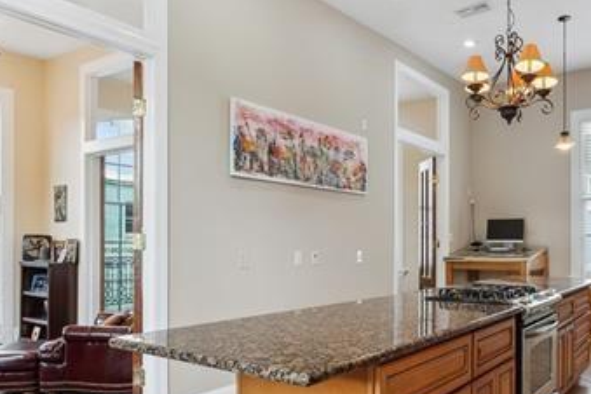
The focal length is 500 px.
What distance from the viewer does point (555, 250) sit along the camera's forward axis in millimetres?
6149

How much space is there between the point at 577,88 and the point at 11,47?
6.93m

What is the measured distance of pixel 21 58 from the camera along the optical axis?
7059 mm

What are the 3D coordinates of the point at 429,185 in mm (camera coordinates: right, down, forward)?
(1808, -147, 6583)

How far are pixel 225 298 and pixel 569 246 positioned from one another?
4.66 metres

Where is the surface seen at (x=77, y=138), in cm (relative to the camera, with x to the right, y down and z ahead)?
(-253, -65, 673)

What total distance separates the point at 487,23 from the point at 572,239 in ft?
9.70

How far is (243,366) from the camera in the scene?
4.46ft

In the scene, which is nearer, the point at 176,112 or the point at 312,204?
the point at 176,112

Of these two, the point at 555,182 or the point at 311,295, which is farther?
the point at 555,182

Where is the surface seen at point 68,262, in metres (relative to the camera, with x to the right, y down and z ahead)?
(-2.53, 0.79, 6.28)

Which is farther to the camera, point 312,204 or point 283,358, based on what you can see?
point 312,204

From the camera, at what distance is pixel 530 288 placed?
296 centimetres

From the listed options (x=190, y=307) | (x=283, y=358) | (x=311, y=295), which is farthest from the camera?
(x=311, y=295)

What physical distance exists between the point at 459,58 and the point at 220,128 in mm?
3565

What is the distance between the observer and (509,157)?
6.69 metres

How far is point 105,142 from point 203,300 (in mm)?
3166

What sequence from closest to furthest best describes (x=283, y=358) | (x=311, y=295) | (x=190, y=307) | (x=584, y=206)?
(x=283, y=358) → (x=190, y=307) → (x=311, y=295) → (x=584, y=206)

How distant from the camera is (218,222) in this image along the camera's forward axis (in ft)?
12.3

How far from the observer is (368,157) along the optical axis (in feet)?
17.0

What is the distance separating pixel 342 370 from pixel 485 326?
3.62ft

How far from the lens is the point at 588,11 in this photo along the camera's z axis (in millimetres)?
4607

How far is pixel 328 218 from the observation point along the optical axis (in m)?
4.65
